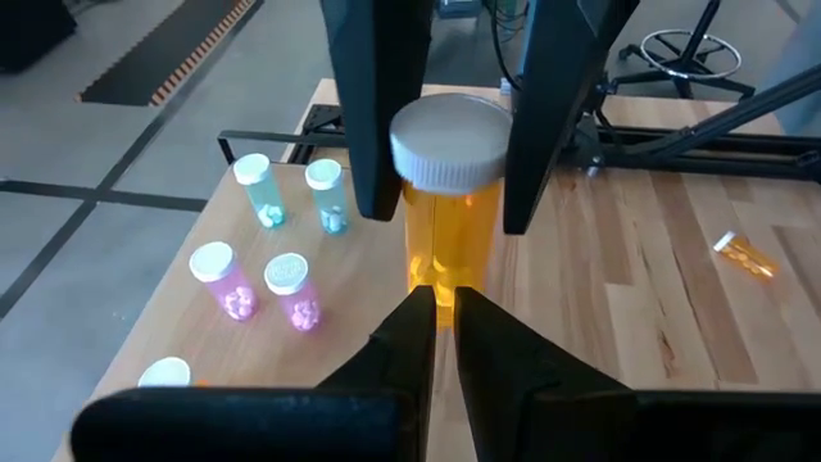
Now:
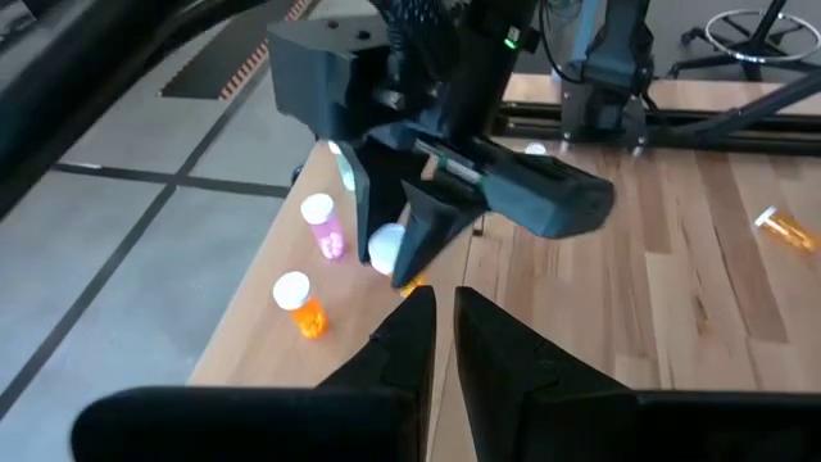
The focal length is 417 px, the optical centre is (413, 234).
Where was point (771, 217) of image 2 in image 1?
[729, 243]
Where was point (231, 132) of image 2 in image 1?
[162, 142]
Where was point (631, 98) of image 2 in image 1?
[585, 114]
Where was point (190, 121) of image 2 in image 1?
[114, 130]
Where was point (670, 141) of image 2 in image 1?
[625, 161]
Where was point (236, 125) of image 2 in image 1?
[168, 134]
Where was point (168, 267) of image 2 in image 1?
[85, 294]
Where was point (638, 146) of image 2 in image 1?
[592, 166]
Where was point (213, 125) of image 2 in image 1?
[141, 134]
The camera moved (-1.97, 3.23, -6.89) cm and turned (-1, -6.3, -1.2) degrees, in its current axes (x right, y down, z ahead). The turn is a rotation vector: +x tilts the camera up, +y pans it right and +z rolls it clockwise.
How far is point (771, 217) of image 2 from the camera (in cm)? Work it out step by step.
In image 1: (729, 243)
Lens distortion: small
Corrected for the turn = (729, 243) rotated by (1, 6.3, 1.2) degrees = (808, 244)
Disparity in x = 808 − 771 = 37 px
Pixels from centre = 808 − 413 = 395 px
Depth = (focal length × move right − pixels from centre × move ahead) / disparity = (417 × (-1.97) − 395 × (-6.89)) / 37 = (-821.49 − (-2721.55)) / 37 = 1900.06 / 37 = 51.4 cm
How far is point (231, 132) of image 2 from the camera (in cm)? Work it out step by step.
In image 1: (162, 142)
Lens distortion: small
Corrected for the turn = (162, 142) rotated by (1, 6.3, 1.2) degrees = (222, 135)
Disparity in x = 222 − 231 = -9 px, too small to triangulate
Depth ≈ 213.7 cm
